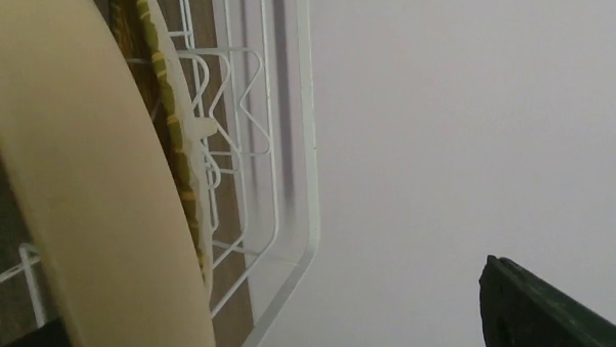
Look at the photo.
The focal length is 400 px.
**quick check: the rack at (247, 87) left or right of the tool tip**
left

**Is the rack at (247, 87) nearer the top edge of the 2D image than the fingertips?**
yes

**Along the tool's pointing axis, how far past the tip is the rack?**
about 0.295 m

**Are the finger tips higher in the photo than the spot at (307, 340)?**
yes

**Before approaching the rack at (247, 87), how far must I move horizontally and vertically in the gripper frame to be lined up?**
left by 0.081 m, then down by 0.049 m

